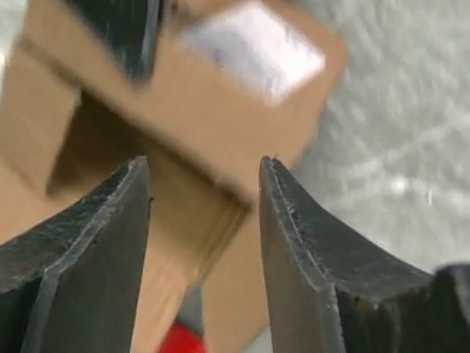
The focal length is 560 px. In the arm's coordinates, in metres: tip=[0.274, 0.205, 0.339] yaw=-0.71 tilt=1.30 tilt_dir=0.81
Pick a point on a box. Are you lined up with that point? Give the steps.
Box: pixel (222, 117)
Where the gripper would land, going straight down: (155, 273)
Offset right in the picture ≈ 0.026 m
Offset up in the picture ≈ 0.068 m
Picture right, in the arm's axes = (cos(yaw), sin(yaw)) = (cos(-0.71), sin(-0.71)) = (0.758, -0.652)
Picture up, in the arm's axes = (-sin(yaw), cos(yaw)) = (0.652, 0.758)
Move = offset right · picture right + offset up · picture up = 0.026 · (0.758, -0.652) + 0.068 · (0.652, 0.758) = (0.064, 0.035) m
Goal = tip + move = (0.274, 0.205) + (0.064, 0.035) = (0.338, 0.240) m
Length of the move = √(0.064² + 0.035²) = 0.073 m
Lined up (within 0.02 m)? 0.073 ≥ 0.02, so no
